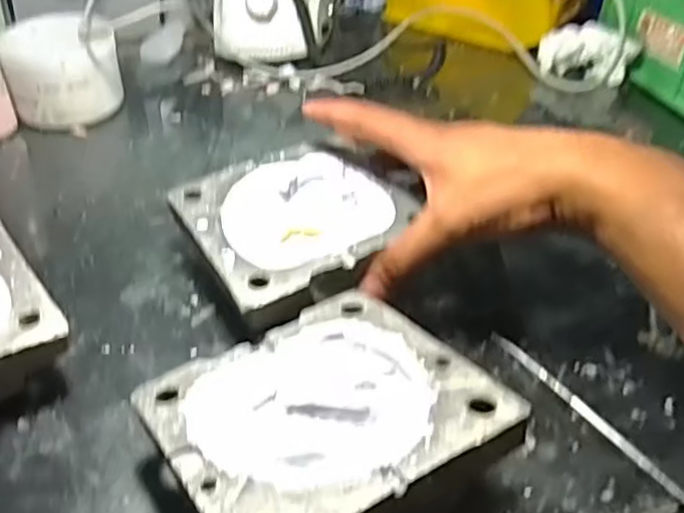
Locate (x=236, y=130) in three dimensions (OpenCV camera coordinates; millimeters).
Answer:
(-87, -103, 548)

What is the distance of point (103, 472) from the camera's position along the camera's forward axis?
30.2 cm

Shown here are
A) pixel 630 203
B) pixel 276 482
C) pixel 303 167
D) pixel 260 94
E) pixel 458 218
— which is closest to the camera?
pixel 276 482

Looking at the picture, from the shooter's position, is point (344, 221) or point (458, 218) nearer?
point (458, 218)

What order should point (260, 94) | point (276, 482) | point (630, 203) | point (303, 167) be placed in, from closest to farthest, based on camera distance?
point (276, 482) → point (630, 203) → point (303, 167) → point (260, 94)

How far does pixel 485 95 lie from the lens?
596 millimetres

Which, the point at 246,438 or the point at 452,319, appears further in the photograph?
the point at 452,319

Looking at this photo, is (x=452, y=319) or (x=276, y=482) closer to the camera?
(x=276, y=482)

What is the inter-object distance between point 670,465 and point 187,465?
0.730 feet

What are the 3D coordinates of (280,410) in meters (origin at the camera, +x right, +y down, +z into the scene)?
(-0.025, 0.062, 0.268)

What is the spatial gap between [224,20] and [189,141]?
14.8 centimetres

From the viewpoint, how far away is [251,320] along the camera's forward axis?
34.2cm

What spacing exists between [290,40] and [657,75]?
1.035 feet

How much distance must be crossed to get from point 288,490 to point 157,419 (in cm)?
7.3

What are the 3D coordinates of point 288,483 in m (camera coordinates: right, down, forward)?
(-0.019, 0.082, 0.242)

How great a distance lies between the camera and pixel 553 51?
0.62 m

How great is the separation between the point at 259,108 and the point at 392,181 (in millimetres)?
203

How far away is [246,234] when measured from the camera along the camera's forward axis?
1.259 ft

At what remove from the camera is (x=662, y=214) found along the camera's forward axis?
0.969 ft

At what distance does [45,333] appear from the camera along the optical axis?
0.32 meters

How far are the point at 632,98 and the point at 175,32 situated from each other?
0.44m

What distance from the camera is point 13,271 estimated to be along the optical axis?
0.34m

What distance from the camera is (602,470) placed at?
32.0cm
